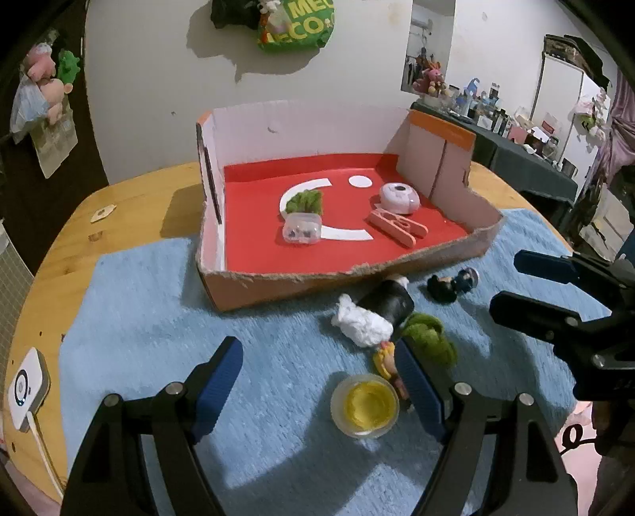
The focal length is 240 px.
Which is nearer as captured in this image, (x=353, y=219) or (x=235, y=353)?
(x=235, y=353)

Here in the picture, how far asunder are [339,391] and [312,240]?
129 mm

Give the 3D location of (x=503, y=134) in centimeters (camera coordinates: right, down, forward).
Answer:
(111.9, -84.6, 95.7)

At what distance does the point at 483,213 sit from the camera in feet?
0.72

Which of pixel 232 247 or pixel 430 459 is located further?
pixel 232 247

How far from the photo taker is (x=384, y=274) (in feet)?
0.58

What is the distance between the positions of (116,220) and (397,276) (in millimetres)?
373

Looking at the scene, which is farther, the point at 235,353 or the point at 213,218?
the point at 213,218

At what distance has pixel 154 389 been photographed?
0.12 meters

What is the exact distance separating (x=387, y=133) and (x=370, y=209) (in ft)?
0.46

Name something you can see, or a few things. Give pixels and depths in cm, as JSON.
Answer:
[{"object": "black roll", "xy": [391, 304], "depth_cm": 16.4}, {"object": "blue mat", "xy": [159, 318], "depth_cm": 16.2}, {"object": "cardboard box", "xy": [278, 284], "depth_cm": 14.4}]

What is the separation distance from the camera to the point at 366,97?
1044mm

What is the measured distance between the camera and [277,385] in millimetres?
140

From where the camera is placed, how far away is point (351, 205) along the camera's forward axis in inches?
10.73

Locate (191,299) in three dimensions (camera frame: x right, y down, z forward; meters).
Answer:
(-0.101, 0.019, 0.176)

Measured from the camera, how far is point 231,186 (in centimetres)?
28.9

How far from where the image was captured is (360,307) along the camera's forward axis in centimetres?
16.5

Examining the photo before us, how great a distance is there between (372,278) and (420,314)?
45 millimetres
